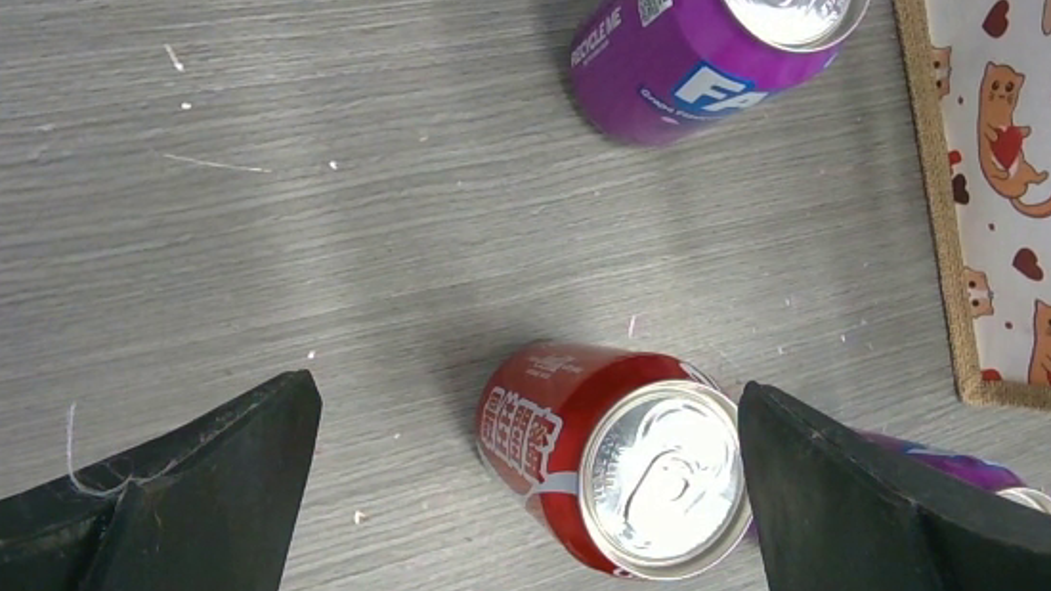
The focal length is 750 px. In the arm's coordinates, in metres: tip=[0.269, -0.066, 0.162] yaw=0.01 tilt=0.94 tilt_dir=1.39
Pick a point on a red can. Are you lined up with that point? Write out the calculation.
Red can: pixel (616, 444)
Spot straight below the gripper: (427, 359)
Error right in the image ≈ 0.034 m
Error up in the image ≈ -0.016 m
Image right, in the arm's axes = (cos(yaw), sin(yaw)) = (cos(0.01), sin(0.01)) = (1.000, 0.010)
Image up, in the arm's axes = (-sin(yaw), cos(yaw)) = (-0.010, 1.000)
Move = error right * image right + error up * image up = 0.034 * (1.000, 0.010) + (-0.016) * (-0.010, 1.000) = (0.034, -0.016) m
Target = tip + move = (0.269, -0.066) + (0.034, -0.016) = (0.303, -0.082) m
Distance to move = sqrt(0.034^2 + (-0.016)^2) = 0.038 m
Lined up (within 0.02 m)? 0.038 >= 0.02, so no
